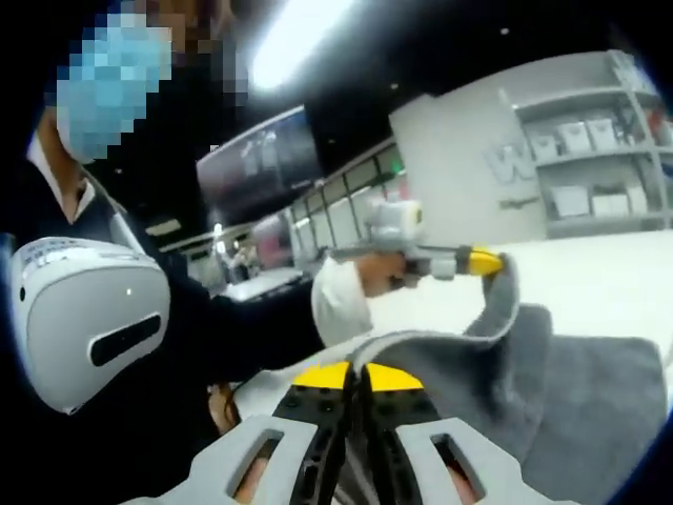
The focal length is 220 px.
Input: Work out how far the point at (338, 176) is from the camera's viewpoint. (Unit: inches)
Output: About 186.8 in.
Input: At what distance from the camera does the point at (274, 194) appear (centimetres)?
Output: About 79.8 cm.
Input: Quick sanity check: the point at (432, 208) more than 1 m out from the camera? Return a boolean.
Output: True
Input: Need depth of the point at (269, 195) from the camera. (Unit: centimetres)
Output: About 80.2 cm.
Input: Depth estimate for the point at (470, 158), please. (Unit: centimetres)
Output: About 226.8 cm.
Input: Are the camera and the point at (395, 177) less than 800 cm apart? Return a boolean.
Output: True
